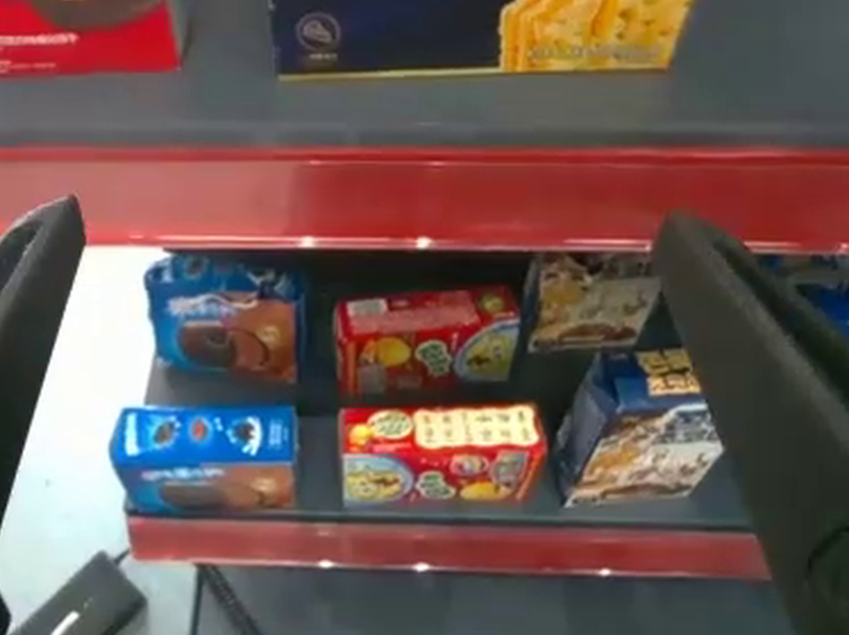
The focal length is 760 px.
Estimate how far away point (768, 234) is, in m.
0.293
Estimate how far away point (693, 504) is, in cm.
58.3
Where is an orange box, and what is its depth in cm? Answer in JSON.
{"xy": [427, 454], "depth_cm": 55.5}
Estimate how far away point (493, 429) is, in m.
0.556
